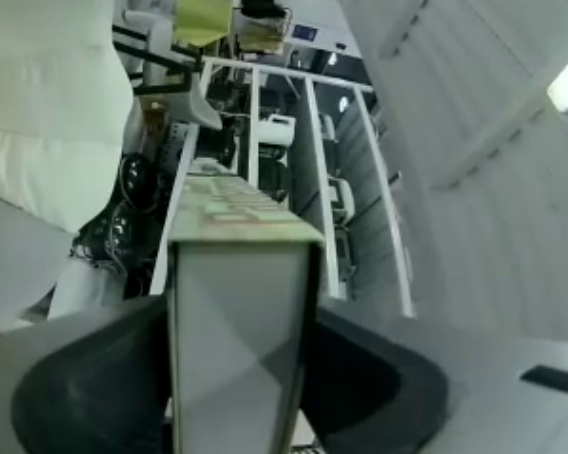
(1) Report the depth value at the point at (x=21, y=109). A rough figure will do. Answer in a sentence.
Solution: Relative to the camera, the point at (x=21, y=109) sits at a depth of 0.4 meters.
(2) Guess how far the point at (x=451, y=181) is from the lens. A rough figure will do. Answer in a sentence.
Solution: Measured from the camera, the point at (x=451, y=181) is 2.6 meters away.
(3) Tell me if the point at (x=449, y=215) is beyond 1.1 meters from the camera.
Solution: yes
